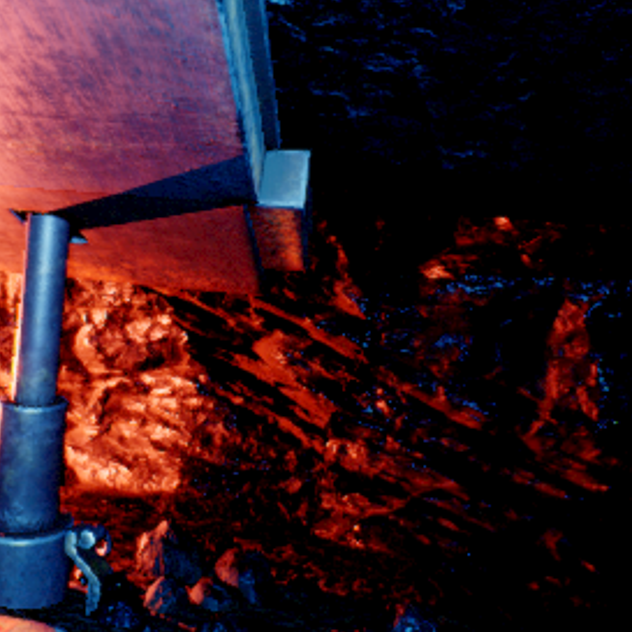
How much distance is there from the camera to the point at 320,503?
479 cm

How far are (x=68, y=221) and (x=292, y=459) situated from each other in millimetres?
2684

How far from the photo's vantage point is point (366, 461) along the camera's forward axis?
4.83m

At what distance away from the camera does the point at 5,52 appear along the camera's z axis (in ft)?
5.41

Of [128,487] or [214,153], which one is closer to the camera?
[214,153]

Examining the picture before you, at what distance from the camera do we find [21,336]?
2.68 m

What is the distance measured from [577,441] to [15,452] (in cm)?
341

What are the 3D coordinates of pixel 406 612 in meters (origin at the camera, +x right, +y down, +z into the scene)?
(0.32, 1.13, 3.12)

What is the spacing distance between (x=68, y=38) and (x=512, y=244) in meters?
3.63

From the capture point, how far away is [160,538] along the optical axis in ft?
11.1

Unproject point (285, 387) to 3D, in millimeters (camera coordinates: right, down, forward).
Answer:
(-236, 460, 5120)

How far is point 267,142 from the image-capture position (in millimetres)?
2362

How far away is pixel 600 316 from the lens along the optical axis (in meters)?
4.74

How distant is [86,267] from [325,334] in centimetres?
204

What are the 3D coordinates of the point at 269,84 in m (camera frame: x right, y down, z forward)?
(-0.14, -0.66, 2.04)

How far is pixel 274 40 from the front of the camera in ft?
6.39

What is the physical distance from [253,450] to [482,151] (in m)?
3.01

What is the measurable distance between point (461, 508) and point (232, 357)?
170 centimetres

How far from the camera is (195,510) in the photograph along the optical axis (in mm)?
4814
